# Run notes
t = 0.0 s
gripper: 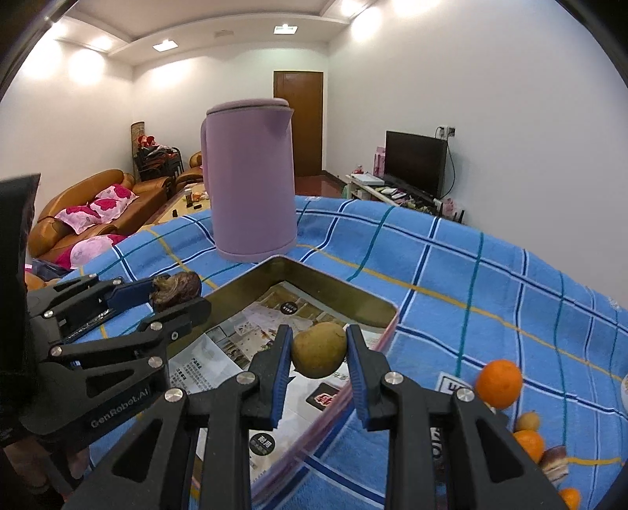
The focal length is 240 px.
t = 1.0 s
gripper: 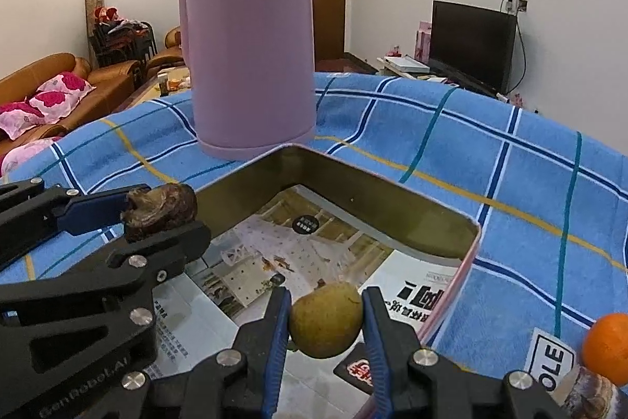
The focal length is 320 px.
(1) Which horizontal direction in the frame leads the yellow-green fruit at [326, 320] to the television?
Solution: Right.
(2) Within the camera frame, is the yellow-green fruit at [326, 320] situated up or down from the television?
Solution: Down.
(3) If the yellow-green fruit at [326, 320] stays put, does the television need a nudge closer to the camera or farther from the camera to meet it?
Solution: Closer.
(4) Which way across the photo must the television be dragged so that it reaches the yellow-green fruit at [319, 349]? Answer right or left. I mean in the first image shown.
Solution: Left.
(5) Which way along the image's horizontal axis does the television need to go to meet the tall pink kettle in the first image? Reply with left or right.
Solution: Left.
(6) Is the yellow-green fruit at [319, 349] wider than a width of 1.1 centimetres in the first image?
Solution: Yes.
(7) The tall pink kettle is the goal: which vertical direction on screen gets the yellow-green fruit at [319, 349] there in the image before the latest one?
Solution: Up.
